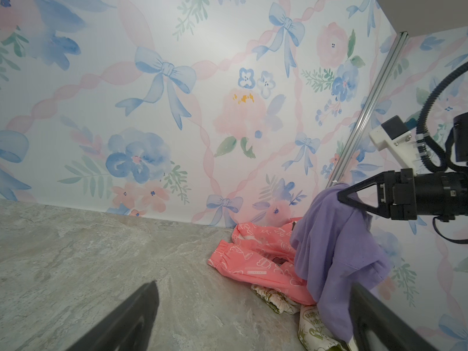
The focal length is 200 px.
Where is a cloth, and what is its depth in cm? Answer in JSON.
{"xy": [341, 257], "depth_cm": 33.1}
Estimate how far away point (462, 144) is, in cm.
26.2
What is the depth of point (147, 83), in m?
0.481
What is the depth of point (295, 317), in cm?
44.0
